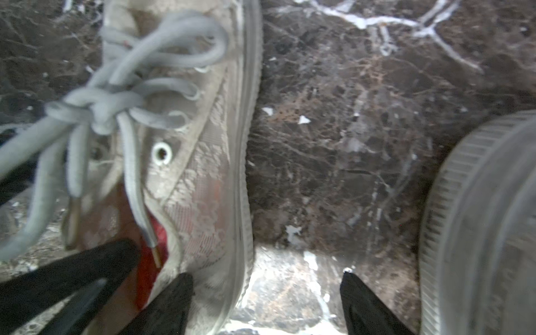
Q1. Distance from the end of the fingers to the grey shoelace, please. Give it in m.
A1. Around 0.102 metres to the grey shoelace.

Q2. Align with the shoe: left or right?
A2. I'd say left.

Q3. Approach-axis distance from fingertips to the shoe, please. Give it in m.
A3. Roughly 0.032 metres ahead of the tips.

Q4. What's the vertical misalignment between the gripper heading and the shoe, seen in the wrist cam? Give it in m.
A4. Target offset 0.058 metres up.

